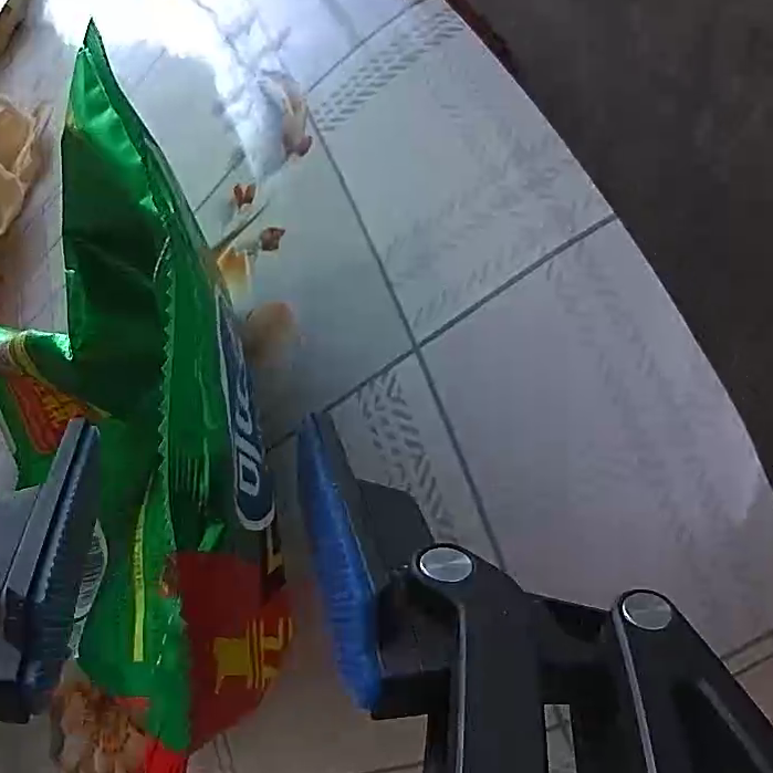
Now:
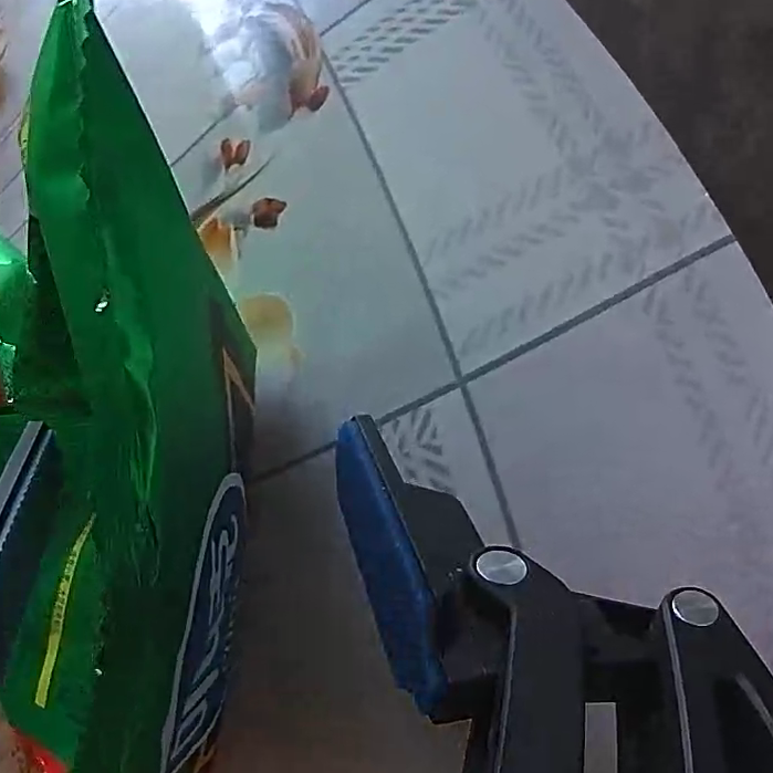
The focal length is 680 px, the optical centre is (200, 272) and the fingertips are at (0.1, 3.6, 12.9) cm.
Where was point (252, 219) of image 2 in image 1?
[260, 245]
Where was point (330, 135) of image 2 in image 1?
[314, 173]
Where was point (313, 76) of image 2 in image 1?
[300, 128]
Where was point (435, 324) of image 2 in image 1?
[394, 307]
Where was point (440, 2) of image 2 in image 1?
[391, 60]
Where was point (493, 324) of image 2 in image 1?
[436, 302]
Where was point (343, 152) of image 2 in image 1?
[324, 185]
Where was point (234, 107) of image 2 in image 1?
[243, 158]
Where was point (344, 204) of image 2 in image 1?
[326, 225]
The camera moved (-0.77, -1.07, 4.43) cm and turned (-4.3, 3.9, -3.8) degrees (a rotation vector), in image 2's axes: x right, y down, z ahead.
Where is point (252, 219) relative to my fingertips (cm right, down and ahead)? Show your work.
Match in image 1: (260, 245)
Lens distortion: small
With the camera's turn undone = (260, 245) rotated by (4.3, -3.9, 3.8) degrees = (217, 196)
Parallax in x = 217 − 252 = -35 px
Pixels from centre = 217 − 200 = 17 px
Depth = (focal length × move right − pixels from centre × move ahead) ÷ parallax = (680 × (-0.77) − 17 × 4.43) ÷ (-35) = (-523.6 − 75.31) ÷ (-35) = -598.91 ÷ (-35) = 17.1 cm
Right of the camera = (x − centre x) × depth ÷ focal length = (252 − 200) × 17.1 ÷ 680 = 1.3 cm
Down from the camera = (y − centre y) × depth ÷ focal length = (219 − 272) × 17.1 ÷ 680 = -1.3 cm
From the fingertips = (right, down, depth) − fingertips = (1.3, -1.3, 17.1) − (0.1, 3.6, 12.9) = (1.2, -4.9, 4.2) cm
Is that point where the fingertips would close? no
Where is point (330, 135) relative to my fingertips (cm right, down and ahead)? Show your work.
Match in image 1: (314, 173)
Lens distortion: small
With the camera's turn undone = (314, 173) rotated by (4.3, -3.9, 3.8) degrees = (276, 128)
Parallax in x = 276 − 330 = -54 px
Pixels from centre = 276 − 200 = 76 px
Depth = (focal length × move right − pixels from centre × move ahead) ÷ parallax = (680 × (-0.77) − 76 × 4.43) ÷ (-54) = (-523.6 − 336.68) ÷ (-54) = -860.28 ÷ (-54) = 15.9 cm
Right of the camera = (x − centre x) × depth ÷ focal length = (330 − 200) × 15.9 ÷ 680 = 3.0 cm
Down from the camera = (y − centre y) × depth ÷ focal length = (135 − 272) × 15.9 ÷ 680 = -3.2 cm
From the fingertips = (right, down, depth) − fingertips = (3.0, -3.2, 15.9) − (0.1, 3.6, 12.9) = (2.9, -6.8, 3.0) cm
Is that point where the fingertips would close? no
